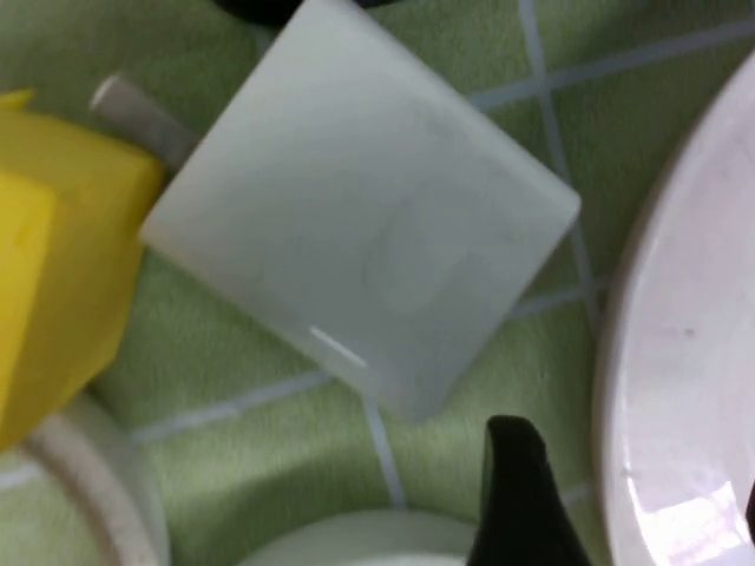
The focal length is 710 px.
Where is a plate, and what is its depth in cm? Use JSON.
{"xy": [690, 355], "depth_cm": 16.2}
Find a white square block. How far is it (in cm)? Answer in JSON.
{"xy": [367, 248], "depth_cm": 13.3}
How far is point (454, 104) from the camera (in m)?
0.13
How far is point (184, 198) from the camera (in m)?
0.13
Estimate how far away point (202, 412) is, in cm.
15.2
